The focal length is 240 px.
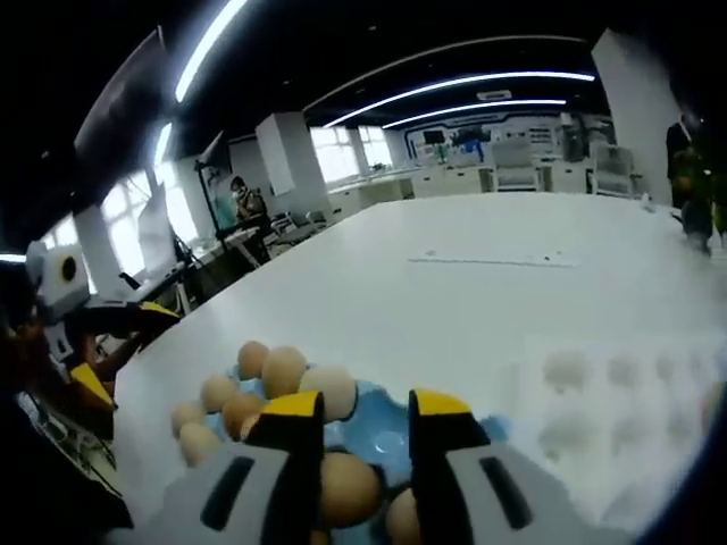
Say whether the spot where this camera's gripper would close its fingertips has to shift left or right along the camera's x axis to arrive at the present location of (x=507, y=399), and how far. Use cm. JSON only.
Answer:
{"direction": "right", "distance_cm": 9.3}

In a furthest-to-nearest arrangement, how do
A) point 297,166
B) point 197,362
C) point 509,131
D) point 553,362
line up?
point 509,131
point 297,166
point 197,362
point 553,362

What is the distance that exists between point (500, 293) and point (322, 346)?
0.720ft

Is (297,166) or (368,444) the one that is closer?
(368,444)

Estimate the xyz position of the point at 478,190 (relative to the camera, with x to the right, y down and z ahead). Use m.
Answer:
(1.142, -0.923, 2.115)

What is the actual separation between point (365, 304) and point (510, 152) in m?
2.301

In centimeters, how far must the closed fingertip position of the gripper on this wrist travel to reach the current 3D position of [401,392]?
6.5

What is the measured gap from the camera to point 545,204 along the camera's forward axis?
51.3 centimetres

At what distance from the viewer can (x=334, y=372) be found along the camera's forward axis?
0.488 ft

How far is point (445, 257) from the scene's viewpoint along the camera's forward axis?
38.5 centimetres

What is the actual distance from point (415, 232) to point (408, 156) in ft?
21.424

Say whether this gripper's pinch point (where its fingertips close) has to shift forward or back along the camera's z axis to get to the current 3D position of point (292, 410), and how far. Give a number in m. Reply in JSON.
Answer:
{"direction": "back", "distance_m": 0.040}

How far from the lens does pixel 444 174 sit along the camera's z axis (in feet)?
7.350

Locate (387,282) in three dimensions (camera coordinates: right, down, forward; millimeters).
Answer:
(32, 2, 361)

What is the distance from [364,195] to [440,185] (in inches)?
44.89

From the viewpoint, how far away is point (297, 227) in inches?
110.99

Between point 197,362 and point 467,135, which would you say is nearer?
point 197,362

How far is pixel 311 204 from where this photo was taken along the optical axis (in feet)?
13.402

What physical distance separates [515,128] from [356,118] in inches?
180.76

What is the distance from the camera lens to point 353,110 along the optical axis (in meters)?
4.492

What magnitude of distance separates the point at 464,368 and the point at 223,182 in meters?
1.871

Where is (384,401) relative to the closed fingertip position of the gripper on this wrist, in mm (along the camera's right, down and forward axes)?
(1, 26, 18)

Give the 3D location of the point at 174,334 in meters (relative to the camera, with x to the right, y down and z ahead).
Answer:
(-0.436, 0.122, 0.400)

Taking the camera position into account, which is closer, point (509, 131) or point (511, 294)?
point (511, 294)

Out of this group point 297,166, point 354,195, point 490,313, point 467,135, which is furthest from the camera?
point 467,135

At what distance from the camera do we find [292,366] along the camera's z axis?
16.6cm

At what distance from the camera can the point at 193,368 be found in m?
0.272
